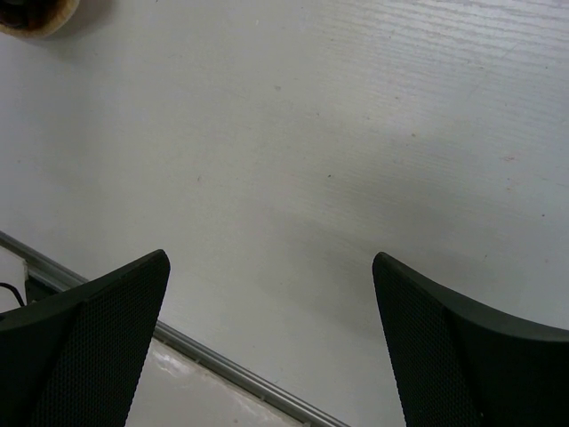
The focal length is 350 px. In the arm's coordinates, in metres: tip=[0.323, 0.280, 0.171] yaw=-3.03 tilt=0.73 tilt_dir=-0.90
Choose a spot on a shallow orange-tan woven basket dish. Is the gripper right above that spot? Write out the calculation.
Shallow orange-tan woven basket dish: pixel (58, 21)
Where the gripper would land: (359, 191)
Offset right in the image ≈ -0.285 m
Offset up in the image ≈ 0.144 m
Image right, in the arm's axes = (cos(yaw), sin(yaw)) = (cos(-3.03), sin(-3.03)) = (-0.994, -0.111)
Image up, in the arm's axes = (-sin(yaw), cos(yaw)) = (0.111, -0.994)
Move = offset right * image right + offset up * image up = -0.285 * (-0.994, -0.111) + 0.144 * (0.111, -0.994) = (0.299, -0.112) m
New position = tip + move = (0.323, 0.280) + (0.299, -0.112) = (0.622, 0.168) m
Distance to move = sqrt(0.299^2 + (-0.112)^2) = 0.319 m
Lined up (within 0.02 m)? 0.319 >= 0.02, so no
